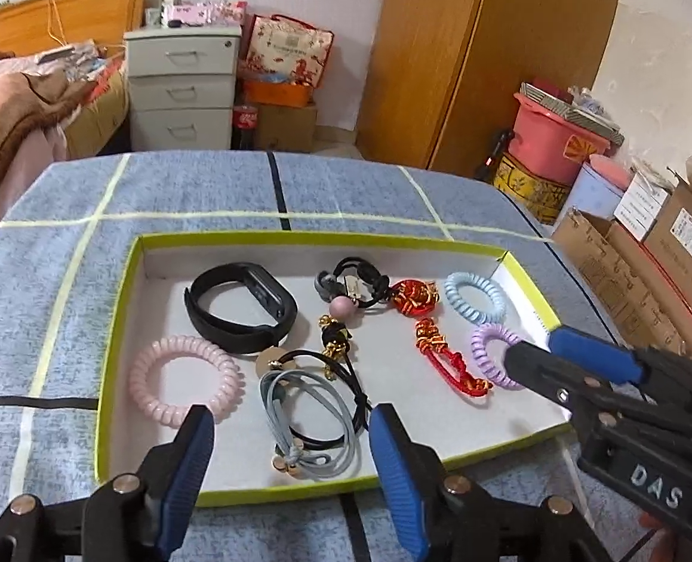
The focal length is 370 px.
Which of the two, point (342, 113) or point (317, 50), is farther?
point (342, 113)

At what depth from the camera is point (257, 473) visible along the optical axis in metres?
0.14

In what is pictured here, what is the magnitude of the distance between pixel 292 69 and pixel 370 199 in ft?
4.42

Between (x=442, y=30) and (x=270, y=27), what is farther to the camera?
(x=270, y=27)

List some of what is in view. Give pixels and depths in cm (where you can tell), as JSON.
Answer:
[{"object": "black fitness band", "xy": [241, 314]}, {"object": "black cord hair tie", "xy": [348, 378]}, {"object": "pink bead", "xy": [343, 300], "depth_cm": 21.6}, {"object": "pink spiral coil hair tie", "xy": [188, 378]}]

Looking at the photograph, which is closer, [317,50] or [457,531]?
[457,531]

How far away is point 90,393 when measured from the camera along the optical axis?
14.4 cm

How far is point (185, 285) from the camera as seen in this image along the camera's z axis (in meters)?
0.21

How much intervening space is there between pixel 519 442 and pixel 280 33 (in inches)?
63.30

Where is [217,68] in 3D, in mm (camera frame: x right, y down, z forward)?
(-400, -735, 1043)

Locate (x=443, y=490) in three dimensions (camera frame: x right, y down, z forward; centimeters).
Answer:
(2.5, 4.8, 7.4)

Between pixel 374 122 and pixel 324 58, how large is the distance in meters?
0.36

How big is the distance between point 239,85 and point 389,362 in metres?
1.48

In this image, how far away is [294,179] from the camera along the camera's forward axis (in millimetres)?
345

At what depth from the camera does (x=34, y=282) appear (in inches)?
7.12

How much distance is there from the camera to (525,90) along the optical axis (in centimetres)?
93.0

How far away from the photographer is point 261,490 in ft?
0.36

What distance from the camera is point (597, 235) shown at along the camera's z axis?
25.18 inches
